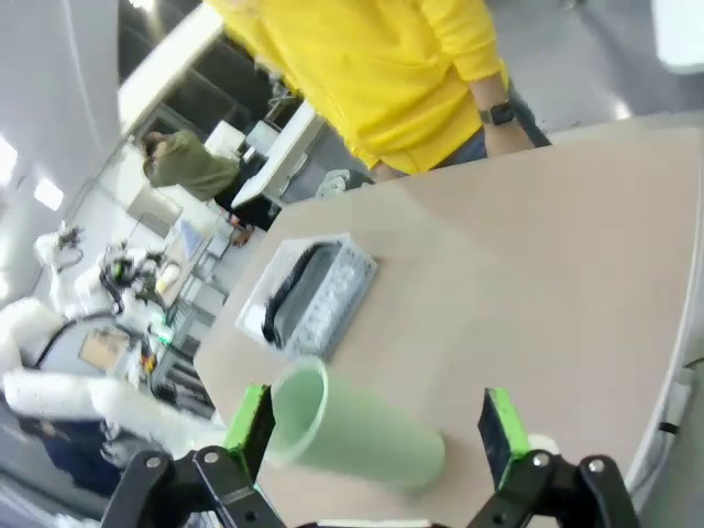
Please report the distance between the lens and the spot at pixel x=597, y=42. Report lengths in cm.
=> 177.4 cm
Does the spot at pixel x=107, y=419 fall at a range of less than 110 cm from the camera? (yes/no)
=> yes
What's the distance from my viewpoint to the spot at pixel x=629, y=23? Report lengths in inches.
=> 63.5 in
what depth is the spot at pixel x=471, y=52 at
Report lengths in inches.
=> 21.1 in
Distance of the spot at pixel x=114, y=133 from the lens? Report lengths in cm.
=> 409.4 cm
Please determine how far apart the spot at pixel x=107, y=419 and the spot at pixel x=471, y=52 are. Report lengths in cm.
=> 108.1 cm
